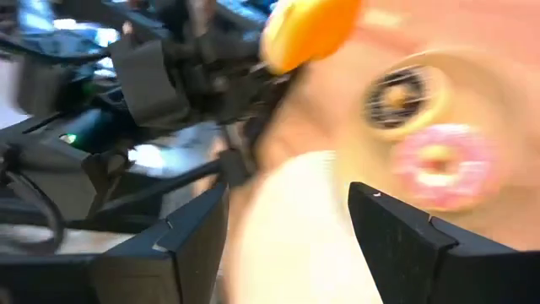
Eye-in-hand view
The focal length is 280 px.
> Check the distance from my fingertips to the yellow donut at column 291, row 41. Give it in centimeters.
Approx. 13.5 cm
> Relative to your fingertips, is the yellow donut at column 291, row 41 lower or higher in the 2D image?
Higher
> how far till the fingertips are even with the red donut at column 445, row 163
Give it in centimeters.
Approx. 13.5 cm
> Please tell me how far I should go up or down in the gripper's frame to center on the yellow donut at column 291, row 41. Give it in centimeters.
5.9 cm up
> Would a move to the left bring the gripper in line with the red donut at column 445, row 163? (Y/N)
N
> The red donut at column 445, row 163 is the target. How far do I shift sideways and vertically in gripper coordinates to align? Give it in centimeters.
15.2 cm right / 4.4 cm down
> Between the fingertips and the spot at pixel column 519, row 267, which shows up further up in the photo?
The fingertips
